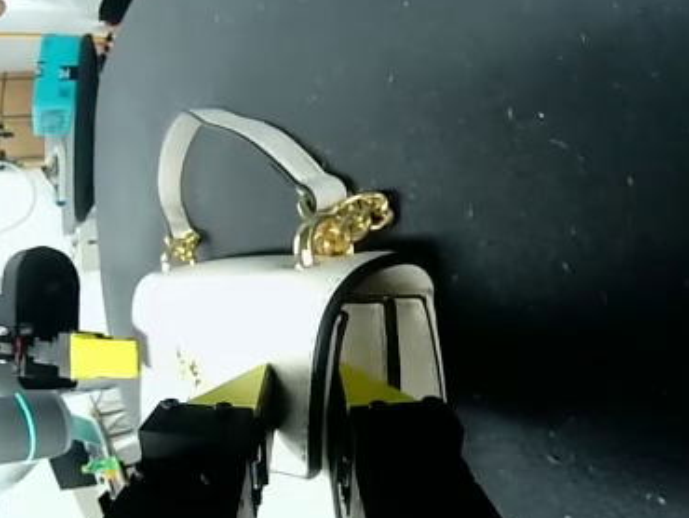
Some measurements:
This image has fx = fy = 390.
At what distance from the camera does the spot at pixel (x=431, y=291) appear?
It's roughly 116 millimeters from the lens.

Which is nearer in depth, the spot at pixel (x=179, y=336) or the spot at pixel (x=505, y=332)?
It looks like the spot at pixel (x=505, y=332) is nearer.

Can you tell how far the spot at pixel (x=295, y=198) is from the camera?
Estimated at 168 millimeters.

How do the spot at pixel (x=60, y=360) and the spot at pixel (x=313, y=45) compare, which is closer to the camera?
Closer: the spot at pixel (x=313, y=45)

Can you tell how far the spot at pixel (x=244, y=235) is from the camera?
About 205 millimeters.

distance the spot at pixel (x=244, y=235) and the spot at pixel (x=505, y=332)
They're about 145 millimeters apart.

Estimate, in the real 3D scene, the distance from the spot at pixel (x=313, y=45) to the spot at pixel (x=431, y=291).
~111 millimeters

